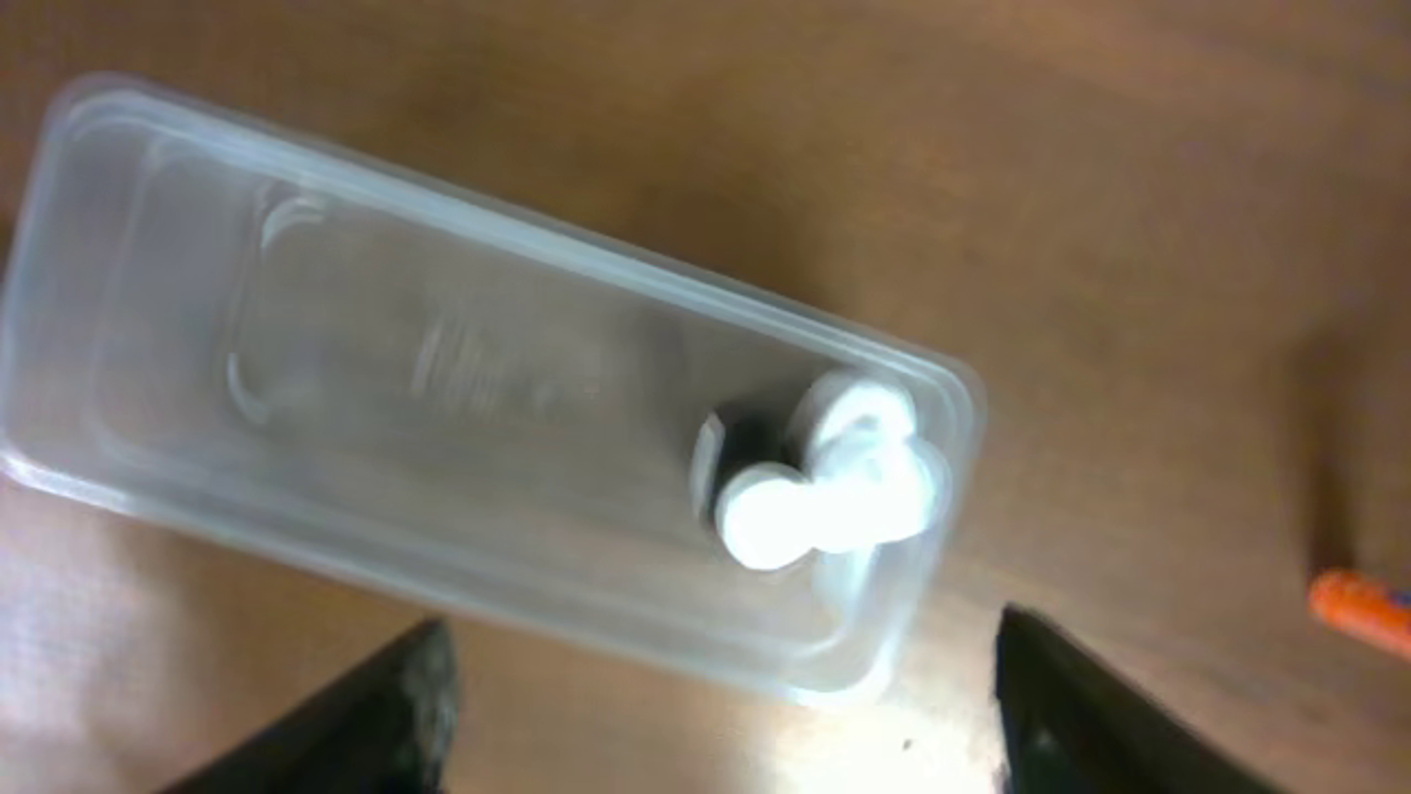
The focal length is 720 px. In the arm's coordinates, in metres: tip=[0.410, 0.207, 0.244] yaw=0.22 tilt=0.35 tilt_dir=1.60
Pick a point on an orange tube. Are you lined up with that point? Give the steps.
Orange tube: pixel (1354, 603)
Spot straight below the gripper: (664, 424)
Gap right in the image ≈ 0.348 m
Gap up in the image ≈ -0.089 m
Image right, in the arm's axes = (cos(yaw), sin(yaw)) = (cos(0.22), sin(0.22)) = (0.976, 0.218)
Image up, in the arm's axes = (-sin(yaw), cos(yaw)) = (-0.218, 0.976)
Move = gap right * image right + gap up * image up = 0.348 * (0.976, 0.218) + (-0.089) * (-0.218, 0.976) = (0.359, -0.011) m
Target = tip + move = (0.410, 0.207) + (0.359, -0.011) = (0.769, 0.196) m
Distance to move = sqrt(0.359^2 + (-0.011)^2) = 0.359 m
Lined up (within 0.02 m)? 0.359 >= 0.02, so no
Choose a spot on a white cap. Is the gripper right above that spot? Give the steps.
White cap: pixel (766, 503)
Spot straight below the gripper: (664, 424)
Gap right in the image ≈ 0.031 m
Gap up in the image ≈ -0.012 m
Image right, in the arm's axes = (cos(yaw), sin(yaw)) = (cos(0.22), sin(0.22)) = (0.976, 0.218)
Image up, in the arm's axes = (-sin(yaw), cos(yaw)) = (-0.218, 0.976)
Move = gap right * image right + gap up * image up = 0.031 * (0.976, 0.218) + (-0.012) * (-0.218, 0.976) = (0.033, -0.005) m
Target = tip + move = (0.410, 0.207) + (0.033, -0.005) = (0.443, 0.202) m
Distance to move = sqrt(0.033^2 + (-0.005)^2) = 0.033 m
Lined up (within 0.02 m)? 0.033 >= 0.02, so no
